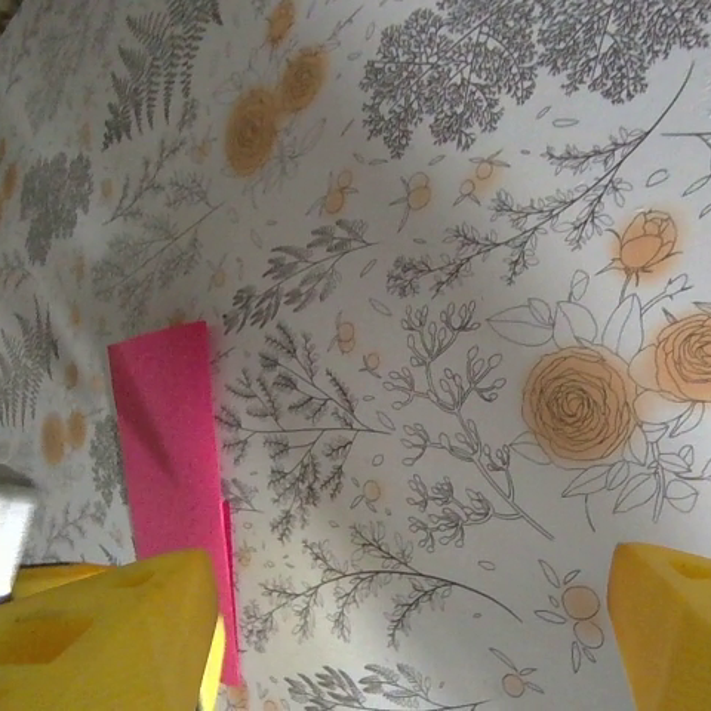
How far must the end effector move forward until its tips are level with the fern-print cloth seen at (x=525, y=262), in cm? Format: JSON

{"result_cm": 13.1}

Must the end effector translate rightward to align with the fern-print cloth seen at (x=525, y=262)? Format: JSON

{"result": true}

